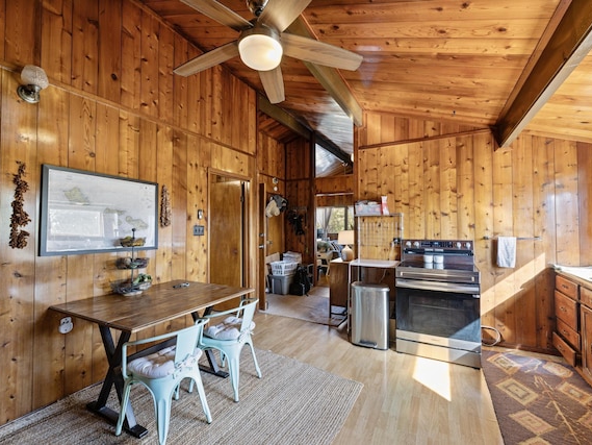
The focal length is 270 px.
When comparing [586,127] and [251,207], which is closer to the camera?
[586,127]

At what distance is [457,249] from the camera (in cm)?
319

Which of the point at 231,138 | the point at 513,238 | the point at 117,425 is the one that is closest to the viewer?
the point at 117,425

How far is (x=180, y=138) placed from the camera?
3.19 m

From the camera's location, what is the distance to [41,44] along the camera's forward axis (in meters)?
2.12

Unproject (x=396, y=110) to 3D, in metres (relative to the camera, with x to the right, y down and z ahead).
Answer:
(1.32, -1.45, 3.49)

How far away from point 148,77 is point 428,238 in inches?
144

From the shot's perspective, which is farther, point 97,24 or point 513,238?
point 513,238

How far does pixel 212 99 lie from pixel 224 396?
336cm

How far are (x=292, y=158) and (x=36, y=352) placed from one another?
5.89m

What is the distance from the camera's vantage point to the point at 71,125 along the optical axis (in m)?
2.28

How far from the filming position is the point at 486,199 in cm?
312

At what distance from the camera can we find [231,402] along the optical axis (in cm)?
212

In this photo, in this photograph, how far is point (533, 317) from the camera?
9.56 ft

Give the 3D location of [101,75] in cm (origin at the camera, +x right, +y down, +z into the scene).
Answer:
(-171, -130, 247)

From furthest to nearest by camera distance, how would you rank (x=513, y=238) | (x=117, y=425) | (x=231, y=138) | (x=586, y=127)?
(x=231, y=138), (x=513, y=238), (x=586, y=127), (x=117, y=425)

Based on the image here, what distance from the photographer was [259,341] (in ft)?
10.8

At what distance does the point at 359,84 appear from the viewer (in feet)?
9.96

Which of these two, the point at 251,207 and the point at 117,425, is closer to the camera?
the point at 117,425

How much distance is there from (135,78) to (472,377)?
14.1 feet

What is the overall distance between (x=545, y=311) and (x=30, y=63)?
5205 millimetres

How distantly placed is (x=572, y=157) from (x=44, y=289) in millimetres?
5007

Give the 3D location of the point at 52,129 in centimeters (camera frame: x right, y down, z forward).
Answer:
(-188, -71, 217)
